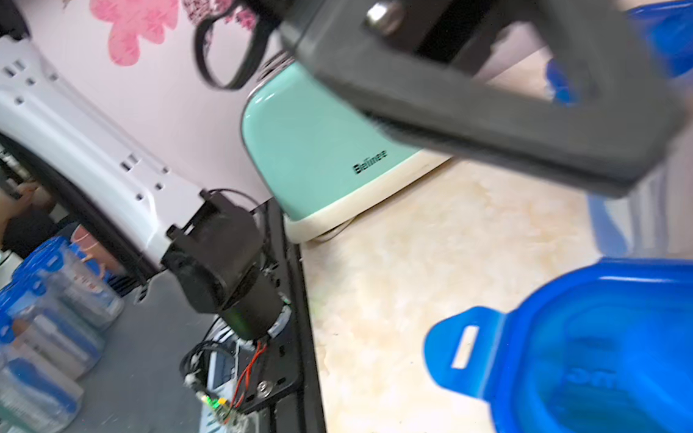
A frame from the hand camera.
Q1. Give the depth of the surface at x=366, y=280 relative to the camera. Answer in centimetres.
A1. 44.4

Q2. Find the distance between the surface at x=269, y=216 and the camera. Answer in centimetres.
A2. 69.3

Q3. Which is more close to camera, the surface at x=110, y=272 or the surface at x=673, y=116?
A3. surface at x=673, y=116

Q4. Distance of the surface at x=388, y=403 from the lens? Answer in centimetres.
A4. 31.8

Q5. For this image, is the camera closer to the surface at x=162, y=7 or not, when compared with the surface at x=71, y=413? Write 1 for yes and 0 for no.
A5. 0

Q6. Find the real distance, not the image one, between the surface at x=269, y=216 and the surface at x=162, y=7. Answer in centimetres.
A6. 32.0

